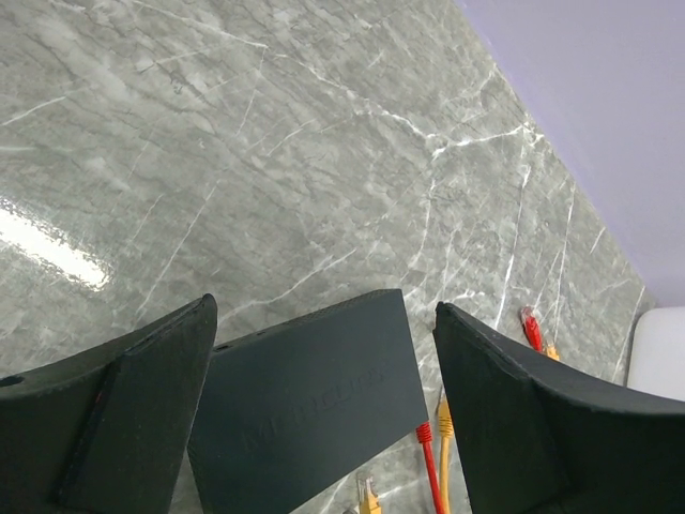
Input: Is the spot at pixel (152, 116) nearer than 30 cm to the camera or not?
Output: Yes
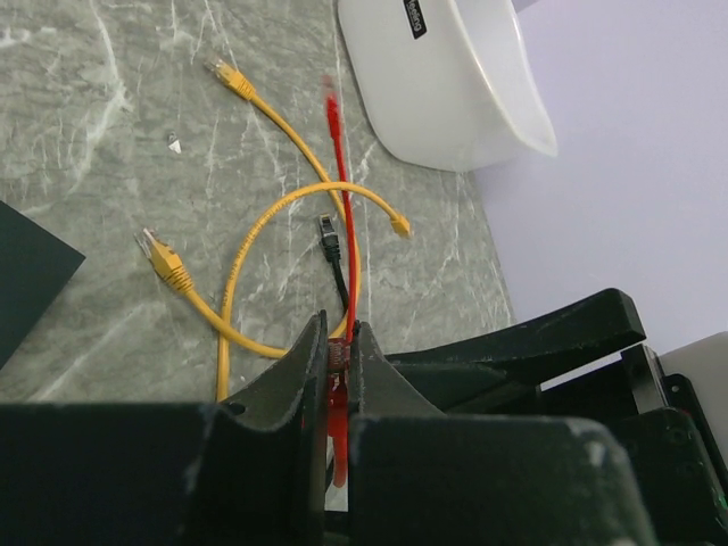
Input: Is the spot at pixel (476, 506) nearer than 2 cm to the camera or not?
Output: No
